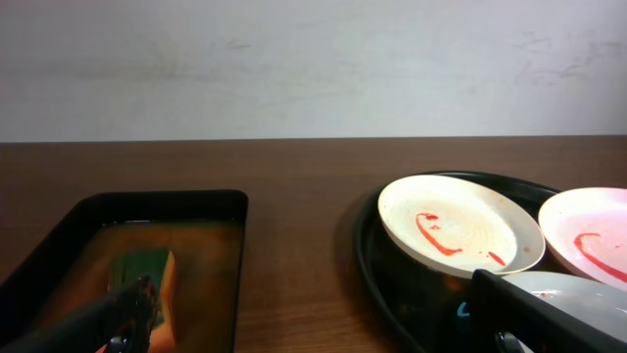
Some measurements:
fingertips to the tray at (416, 294) along approach axis: 15.4 cm
end effector tip to the smeared white plate at (454, 224) distance: 35.0 cm
L/R offset to the tray at (416, 294): Right: 9.9 cm
